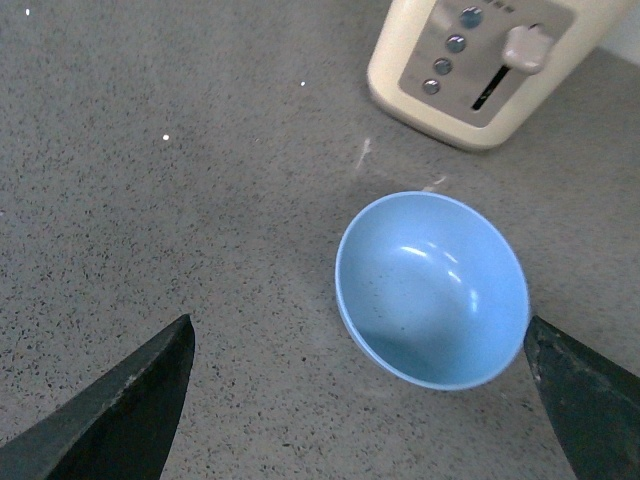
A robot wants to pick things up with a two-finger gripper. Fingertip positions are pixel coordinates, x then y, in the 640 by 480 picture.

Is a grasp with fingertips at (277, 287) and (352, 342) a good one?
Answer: No

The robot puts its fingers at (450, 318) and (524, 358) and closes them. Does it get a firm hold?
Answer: Yes

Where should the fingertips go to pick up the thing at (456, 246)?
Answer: [[418, 295], [489, 387]]

